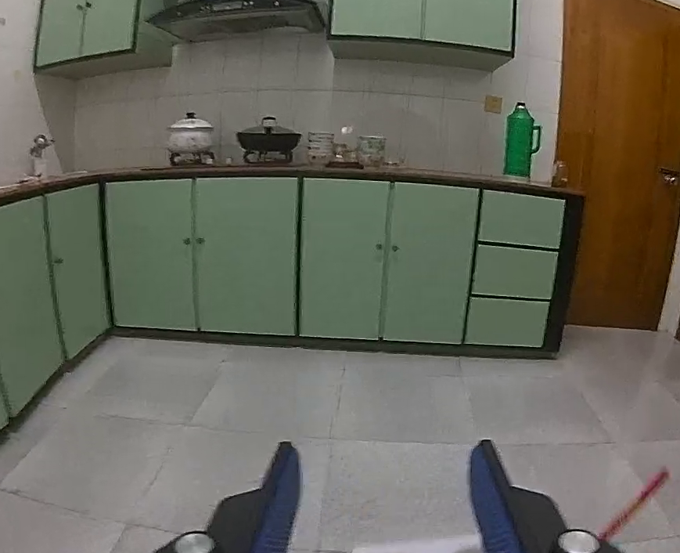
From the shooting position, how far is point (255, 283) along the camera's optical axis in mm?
2069

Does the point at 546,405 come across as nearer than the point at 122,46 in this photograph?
Yes

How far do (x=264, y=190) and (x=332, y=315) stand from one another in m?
0.61

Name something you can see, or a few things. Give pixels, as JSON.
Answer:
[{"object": "red-handled utensil", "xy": [633, 506]}]

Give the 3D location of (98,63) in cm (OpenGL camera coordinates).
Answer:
(-125.0, 111.4, -207.7)

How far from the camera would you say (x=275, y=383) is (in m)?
1.80

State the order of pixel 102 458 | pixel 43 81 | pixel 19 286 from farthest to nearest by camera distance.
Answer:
pixel 43 81, pixel 19 286, pixel 102 458

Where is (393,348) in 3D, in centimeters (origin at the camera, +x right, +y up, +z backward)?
(23.5, -31.6, -209.9)

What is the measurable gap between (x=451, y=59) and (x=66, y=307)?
202.3 cm

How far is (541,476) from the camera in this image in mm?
1248

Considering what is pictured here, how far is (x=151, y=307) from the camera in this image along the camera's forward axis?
2.14m

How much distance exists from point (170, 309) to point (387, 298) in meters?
1.00

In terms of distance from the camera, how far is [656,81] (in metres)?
2.15

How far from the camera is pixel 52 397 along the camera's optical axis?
1.58 metres

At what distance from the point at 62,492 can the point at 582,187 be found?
2.69 m

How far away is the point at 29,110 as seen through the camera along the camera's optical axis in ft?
6.61

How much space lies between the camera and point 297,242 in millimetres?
2006

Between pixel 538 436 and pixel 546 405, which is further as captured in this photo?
pixel 546 405
